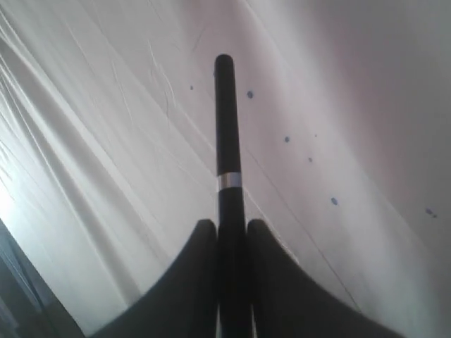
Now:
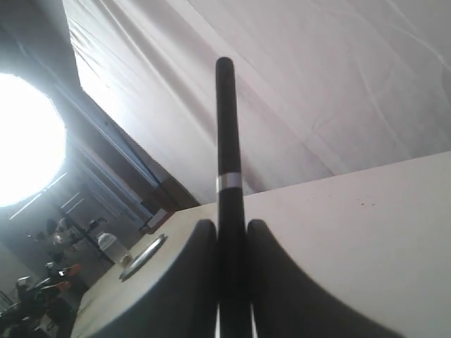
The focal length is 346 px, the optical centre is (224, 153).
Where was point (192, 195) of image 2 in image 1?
[81, 328]
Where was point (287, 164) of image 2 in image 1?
hidden
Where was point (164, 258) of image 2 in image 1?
out of view
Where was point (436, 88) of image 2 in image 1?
hidden
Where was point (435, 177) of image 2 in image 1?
out of view
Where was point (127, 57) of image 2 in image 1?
[42, 182]
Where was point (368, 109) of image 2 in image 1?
hidden
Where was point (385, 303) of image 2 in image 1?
out of view
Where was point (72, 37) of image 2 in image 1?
out of view
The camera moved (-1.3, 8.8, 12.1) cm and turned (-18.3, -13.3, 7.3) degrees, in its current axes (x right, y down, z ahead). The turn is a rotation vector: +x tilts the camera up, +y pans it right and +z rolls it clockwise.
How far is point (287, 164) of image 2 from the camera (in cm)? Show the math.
In image 1: hidden, so can't triangulate
Depth by eye ≈ 92.8 cm
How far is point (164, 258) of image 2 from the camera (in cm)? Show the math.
In image 1: out of view, so can't triangulate
Depth by eye ≈ 113.7 cm
